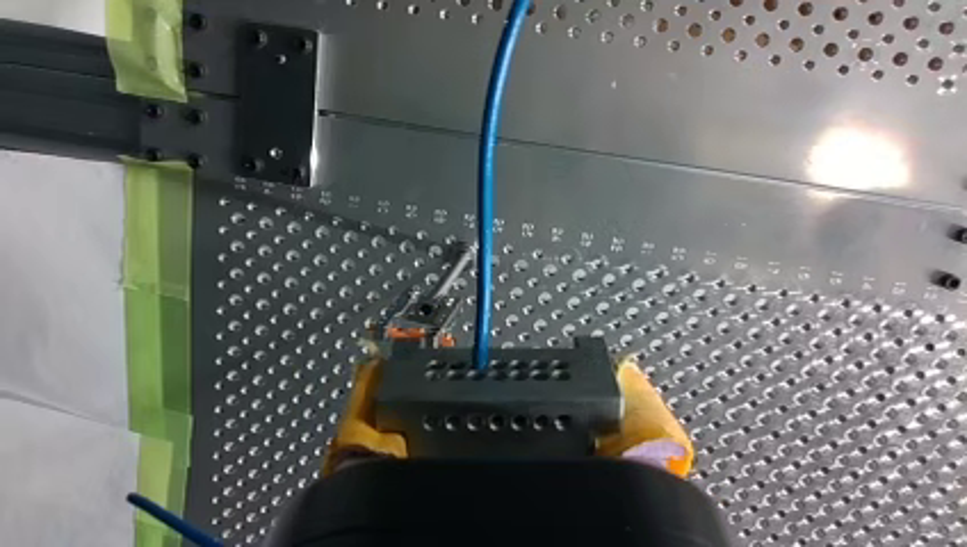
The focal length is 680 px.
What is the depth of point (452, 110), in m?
0.442
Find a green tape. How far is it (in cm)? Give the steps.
Position in the image: (151, 67)
Endpoints: (110, 51), (181, 51)
Span in pixels = 181 − 110 = 71 px
True span ≈ 4.7 cm
Distance = focal length × true span / span in pixels = 680 × 4.7 / 71 = 45.0 cm
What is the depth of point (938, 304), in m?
0.440
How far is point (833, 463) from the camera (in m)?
0.479
